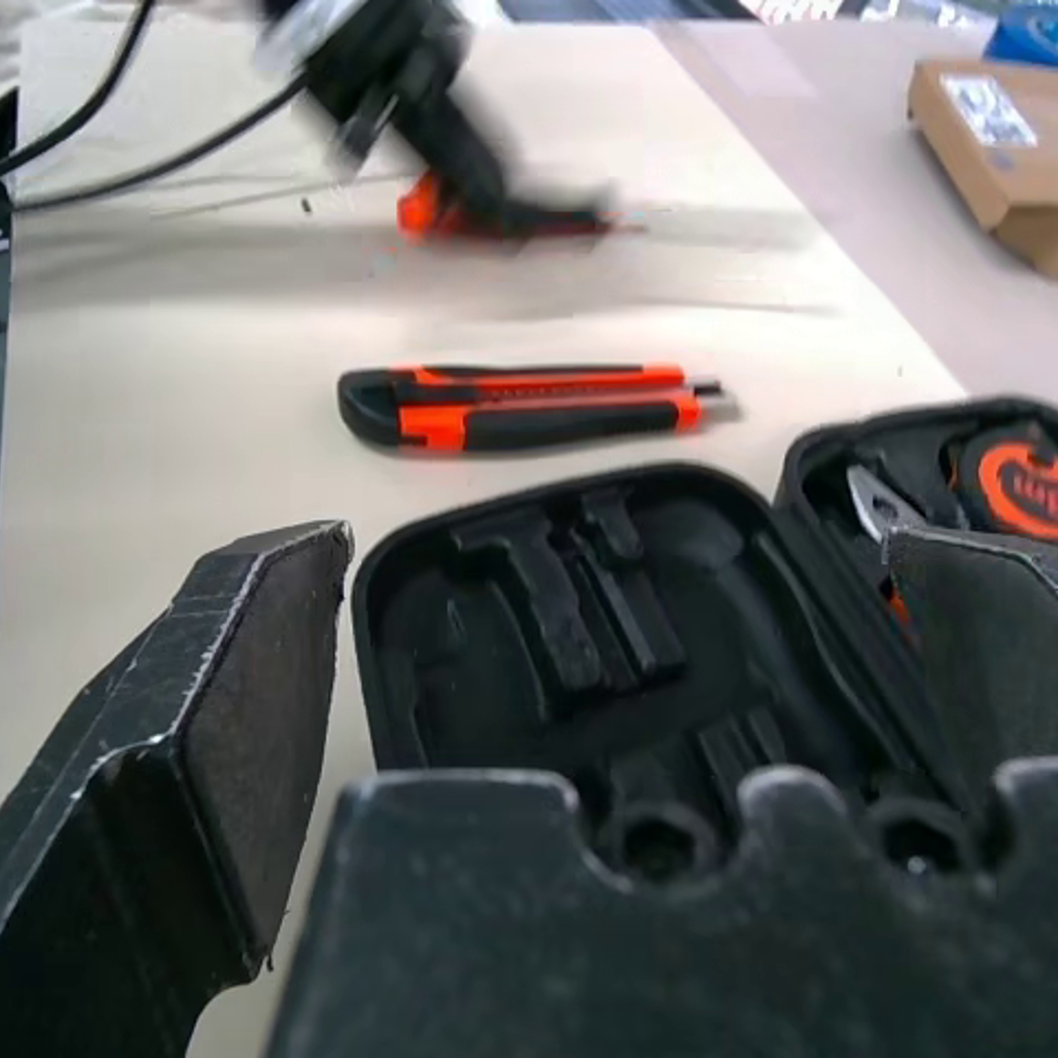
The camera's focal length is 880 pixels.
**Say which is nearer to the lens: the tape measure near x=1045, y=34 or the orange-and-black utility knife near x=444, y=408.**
the orange-and-black utility knife

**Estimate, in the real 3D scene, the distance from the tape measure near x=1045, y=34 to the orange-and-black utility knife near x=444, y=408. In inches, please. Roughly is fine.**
approximately 19 inches

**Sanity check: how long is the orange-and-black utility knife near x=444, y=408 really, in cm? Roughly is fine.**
approximately 15 centimeters

